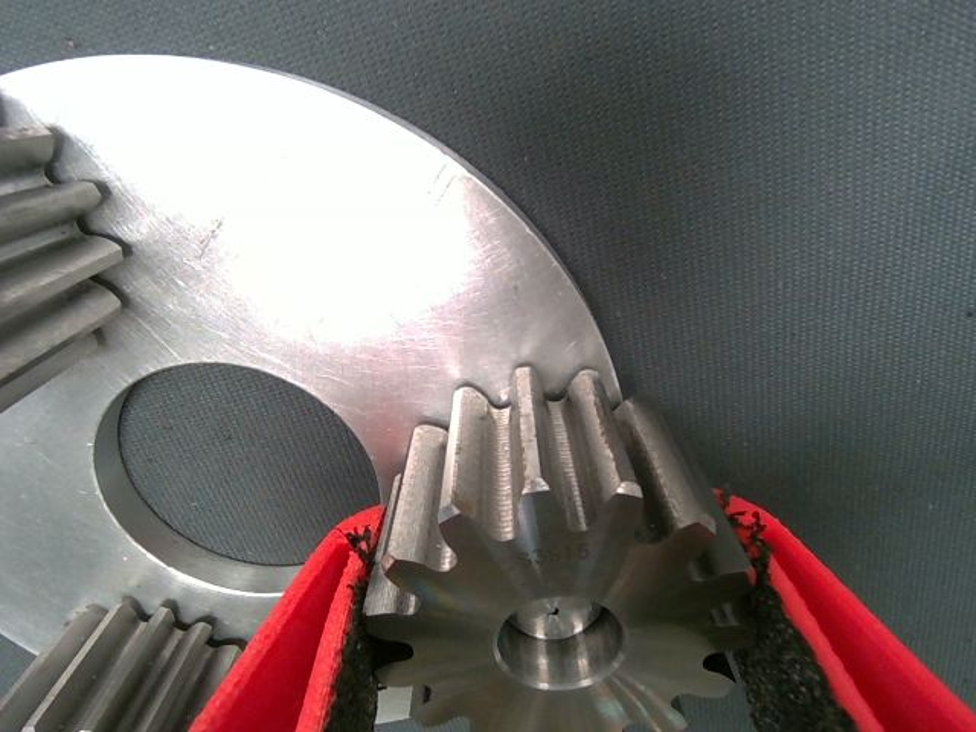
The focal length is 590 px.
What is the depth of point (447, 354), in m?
0.09
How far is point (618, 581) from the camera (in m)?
0.07
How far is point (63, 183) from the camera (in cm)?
7.7
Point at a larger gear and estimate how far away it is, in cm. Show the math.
Location: (565, 565)
Edges: (378, 549), (740, 549)
Span in pixels = 740 − 378 = 362 px
Physical span ≈ 4.5 cm
Depth = focal length × physical span / span in pixels = 590 × 4.5 / 362 = 7.3 cm
